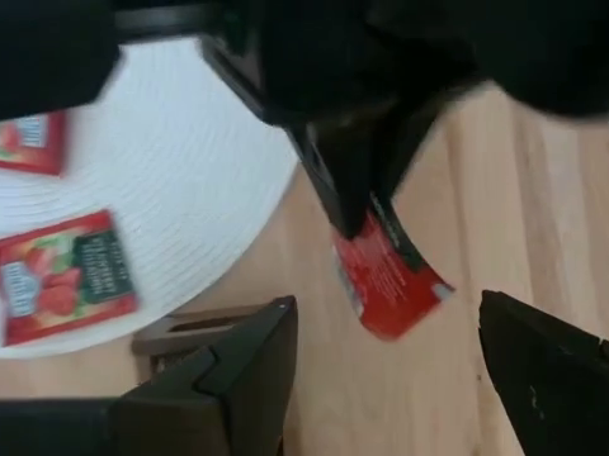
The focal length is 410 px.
> sideways move needed to align with the red strawberry sachet @ (57, 265)? Round it.
Best guess: 19 cm to the left.
> What distance along the pointing axis separates the jaws from the red strawberry sachet @ (57, 265)? Round it.
Close to 13 cm.
